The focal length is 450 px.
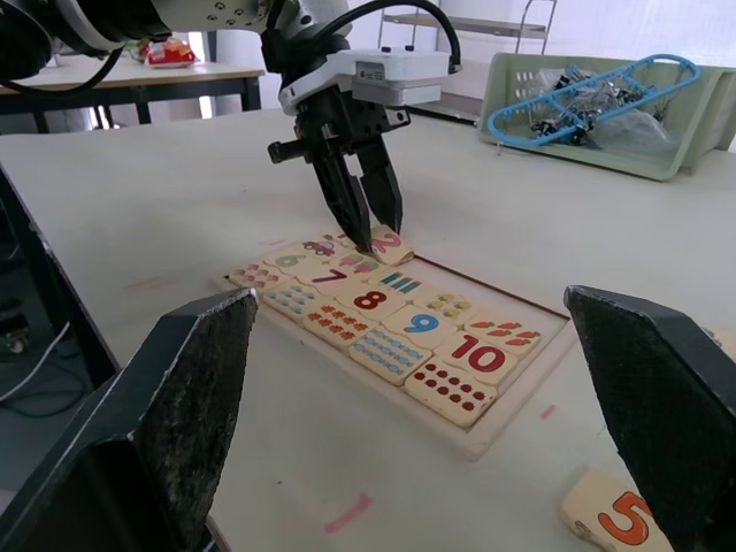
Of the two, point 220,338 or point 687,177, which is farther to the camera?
point 687,177

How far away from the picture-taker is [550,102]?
59.5 centimetres

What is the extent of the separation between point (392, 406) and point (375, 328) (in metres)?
0.053

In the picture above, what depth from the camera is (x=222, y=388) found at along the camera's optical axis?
0.082 metres

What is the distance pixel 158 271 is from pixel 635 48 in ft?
2.577

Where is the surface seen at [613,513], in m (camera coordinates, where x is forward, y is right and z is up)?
(0.155, 0.086, -0.084)

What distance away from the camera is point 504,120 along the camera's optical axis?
1.975 ft

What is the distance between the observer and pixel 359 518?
15.7cm

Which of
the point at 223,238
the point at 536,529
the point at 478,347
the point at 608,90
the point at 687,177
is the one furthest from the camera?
the point at 608,90

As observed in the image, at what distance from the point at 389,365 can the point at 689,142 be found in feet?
1.466

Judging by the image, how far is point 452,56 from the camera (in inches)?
10.87

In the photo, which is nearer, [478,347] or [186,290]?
[478,347]

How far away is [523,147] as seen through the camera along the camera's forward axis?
1.869 ft

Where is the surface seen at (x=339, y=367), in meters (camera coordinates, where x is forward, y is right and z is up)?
(0.224, -0.013, -0.047)

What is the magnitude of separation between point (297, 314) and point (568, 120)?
49.5 centimetres

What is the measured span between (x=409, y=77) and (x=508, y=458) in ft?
0.632

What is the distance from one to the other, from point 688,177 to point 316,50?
1.487 ft

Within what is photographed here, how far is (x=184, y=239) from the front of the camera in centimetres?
34.9

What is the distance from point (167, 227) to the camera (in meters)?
0.370

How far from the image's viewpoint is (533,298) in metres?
0.280

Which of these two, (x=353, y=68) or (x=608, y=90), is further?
(x=608, y=90)

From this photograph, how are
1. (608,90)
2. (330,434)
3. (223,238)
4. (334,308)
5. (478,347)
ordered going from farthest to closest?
(608,90)
(223,238)
(334,308)
(478,347)
(330,434)

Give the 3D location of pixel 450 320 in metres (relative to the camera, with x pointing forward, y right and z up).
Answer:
(0.253, 0.047, -0.027)
